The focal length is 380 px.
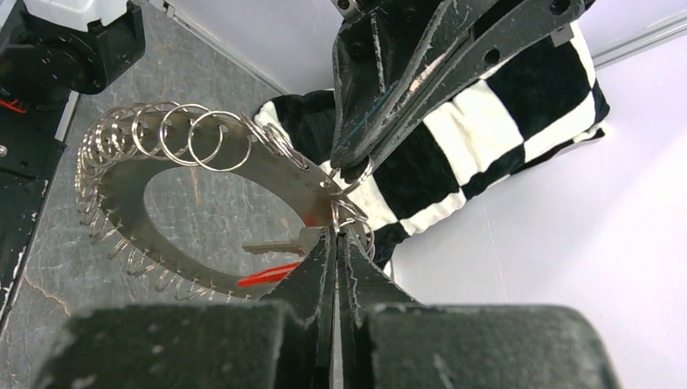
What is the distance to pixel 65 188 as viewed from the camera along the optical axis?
38.7 cm

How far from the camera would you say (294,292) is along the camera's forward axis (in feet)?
0.27

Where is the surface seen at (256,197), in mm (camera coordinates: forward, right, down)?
(609, -140, 5)

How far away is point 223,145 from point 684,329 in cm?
77.8

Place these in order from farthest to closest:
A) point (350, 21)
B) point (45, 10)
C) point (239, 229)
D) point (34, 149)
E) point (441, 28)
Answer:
1. point (239, 229)
2. point (34, 149)
3. point (45, 10)
4. point (350, 21)
5. point (441, 28)

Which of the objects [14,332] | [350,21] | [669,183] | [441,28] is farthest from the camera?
[669,183]

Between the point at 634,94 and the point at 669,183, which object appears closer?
the point at 669,183

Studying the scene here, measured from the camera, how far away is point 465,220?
87.3 cm

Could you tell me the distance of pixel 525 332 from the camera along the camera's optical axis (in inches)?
1.26

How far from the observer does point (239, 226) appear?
56.0cm

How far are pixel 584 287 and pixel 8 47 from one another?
87.6 cm

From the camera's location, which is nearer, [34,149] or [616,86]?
[34,149]

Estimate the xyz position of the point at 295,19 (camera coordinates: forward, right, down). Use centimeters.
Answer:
(69.0, -8.8, -32.2)

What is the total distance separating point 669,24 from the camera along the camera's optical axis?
729 millimetres

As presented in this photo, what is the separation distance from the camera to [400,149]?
0.67m

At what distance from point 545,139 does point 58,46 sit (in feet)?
2.44

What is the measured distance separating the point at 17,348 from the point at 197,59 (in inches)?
17.56

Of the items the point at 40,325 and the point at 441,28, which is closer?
the point at 441,28

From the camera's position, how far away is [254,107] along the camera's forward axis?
0.68m

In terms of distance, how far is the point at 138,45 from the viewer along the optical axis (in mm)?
354

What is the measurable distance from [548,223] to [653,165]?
0.670 feet

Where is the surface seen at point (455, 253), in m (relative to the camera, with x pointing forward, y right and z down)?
(0.860, 0.255, 0.135)

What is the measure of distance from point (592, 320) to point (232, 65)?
2.571ft
